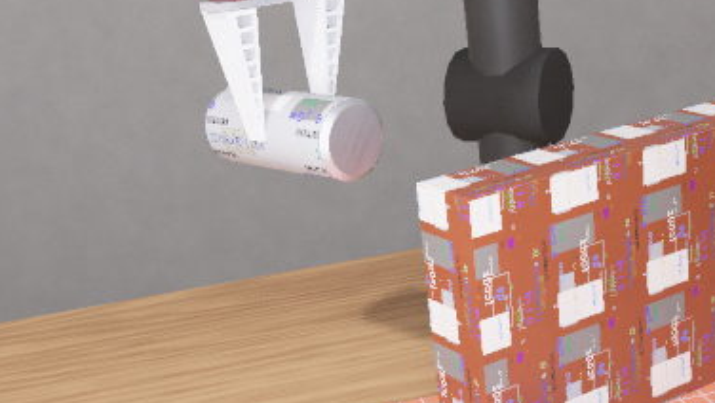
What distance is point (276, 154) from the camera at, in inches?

Roughly 33.1 inches.

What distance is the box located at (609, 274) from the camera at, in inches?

Roughly 33.4 inches.

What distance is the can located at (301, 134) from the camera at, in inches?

Roughly 32.0 inches.

